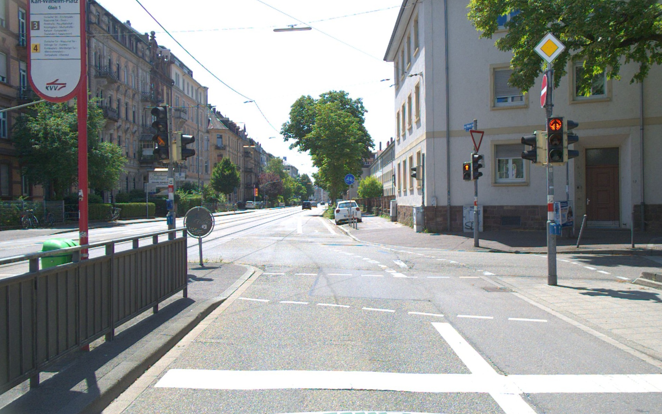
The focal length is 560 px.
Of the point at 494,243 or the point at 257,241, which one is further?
the point at 257,241

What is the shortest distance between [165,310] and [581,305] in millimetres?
6066

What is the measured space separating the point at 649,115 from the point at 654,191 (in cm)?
267

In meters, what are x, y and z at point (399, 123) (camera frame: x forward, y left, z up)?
(34.14, -4.18, 4.87)

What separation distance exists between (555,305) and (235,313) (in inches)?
190

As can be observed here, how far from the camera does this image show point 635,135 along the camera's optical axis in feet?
68.2

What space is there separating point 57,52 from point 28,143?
34.4m

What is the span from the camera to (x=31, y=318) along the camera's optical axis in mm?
4137

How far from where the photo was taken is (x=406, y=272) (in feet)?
41.2

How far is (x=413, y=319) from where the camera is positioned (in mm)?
7615

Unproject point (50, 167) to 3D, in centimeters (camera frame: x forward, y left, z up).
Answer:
(3569, 1782, 239)

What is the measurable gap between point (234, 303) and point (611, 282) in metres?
7.11

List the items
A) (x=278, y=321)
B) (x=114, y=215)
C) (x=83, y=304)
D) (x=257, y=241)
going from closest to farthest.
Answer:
(x=83, y=304) → (x=278, y=321) → (x=257, y=241) → (x=114, y=215)

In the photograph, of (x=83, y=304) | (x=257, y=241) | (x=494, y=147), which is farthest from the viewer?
(x=494, y=147)

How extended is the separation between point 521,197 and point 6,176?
33.8 meters

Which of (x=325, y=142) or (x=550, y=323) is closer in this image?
(x=550, y=323)

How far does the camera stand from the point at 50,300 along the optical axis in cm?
444

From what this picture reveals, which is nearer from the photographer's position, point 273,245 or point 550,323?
point 550,323

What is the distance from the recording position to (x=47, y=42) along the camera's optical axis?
5.25m

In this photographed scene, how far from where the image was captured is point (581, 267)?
12.6 m

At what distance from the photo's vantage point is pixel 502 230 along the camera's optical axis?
893 inches

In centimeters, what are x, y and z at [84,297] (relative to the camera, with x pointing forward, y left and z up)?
(500, 219, -77)

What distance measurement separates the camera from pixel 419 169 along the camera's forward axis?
24171 mm
